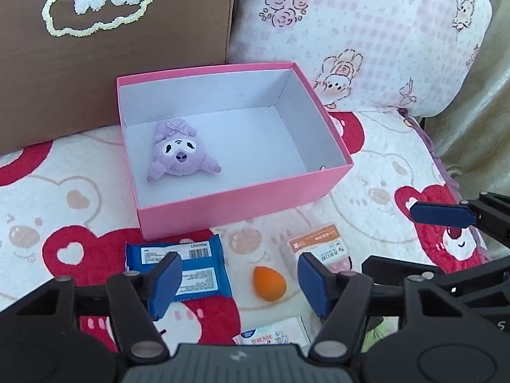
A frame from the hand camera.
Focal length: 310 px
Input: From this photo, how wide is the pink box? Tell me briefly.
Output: The pink box: about 0.312 metres.
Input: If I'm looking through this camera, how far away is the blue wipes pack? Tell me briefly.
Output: Approximately 0.377 metres.
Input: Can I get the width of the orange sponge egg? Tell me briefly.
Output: 0.042 metres, roughly.
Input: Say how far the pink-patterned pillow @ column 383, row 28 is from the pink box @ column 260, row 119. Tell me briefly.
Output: 0.293 metres
